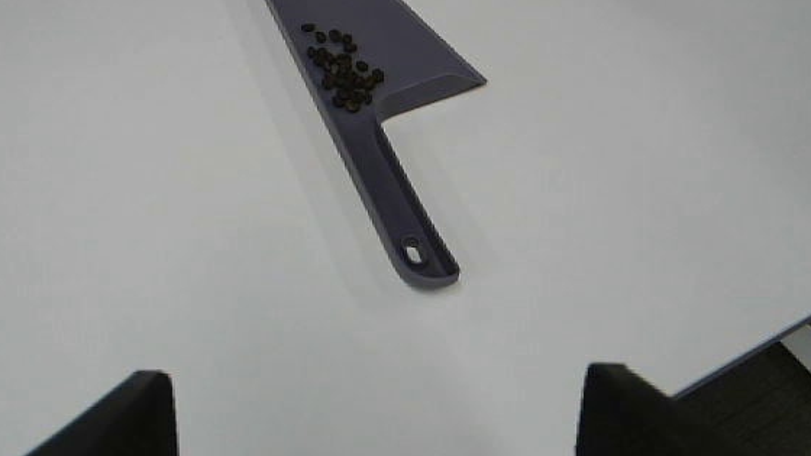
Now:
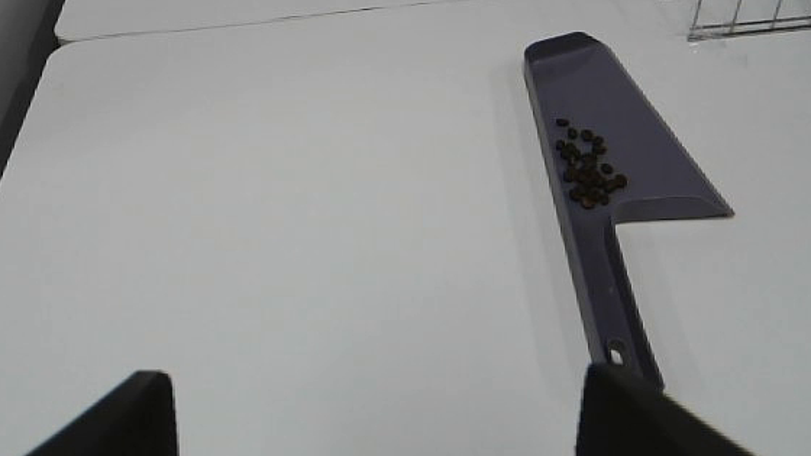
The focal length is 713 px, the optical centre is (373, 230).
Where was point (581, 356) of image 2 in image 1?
[381, 262]
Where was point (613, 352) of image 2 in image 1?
[408, 249]
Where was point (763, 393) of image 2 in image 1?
[545, 245]
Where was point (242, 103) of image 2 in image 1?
out of view
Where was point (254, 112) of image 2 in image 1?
out of view
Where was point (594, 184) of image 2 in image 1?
[354, 85]
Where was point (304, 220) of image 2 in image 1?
[57, 206]
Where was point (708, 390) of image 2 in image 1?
[499, 258]
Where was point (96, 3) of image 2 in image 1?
out of view
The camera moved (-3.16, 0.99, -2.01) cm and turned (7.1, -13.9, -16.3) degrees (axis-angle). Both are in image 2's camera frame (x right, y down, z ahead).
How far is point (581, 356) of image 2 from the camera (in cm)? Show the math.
Same point in image 1: (381, 262)
Lens distortion: small
Without the rotation = (381, 262) rotated by (-7.1, 13.9, 16.3) degrees = (534, 379)
Disparity in x = 534 - 581 = -47 px
Pixels from centre = 534 - 373 = 161 px
Depth = (focal length · move right - pixels from centre · move ahead) / disparity = (713 · (-3.16) - 161 · (-2.01)) / (-47) = (-2253.08 - (-323.61)) / (-47) = -1929.47 / (-47) = 41.1 cm
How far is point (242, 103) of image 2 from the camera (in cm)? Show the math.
Same point in image 1: out of view, so can't triangulate
Estimated depth ≈ 59.2 cm
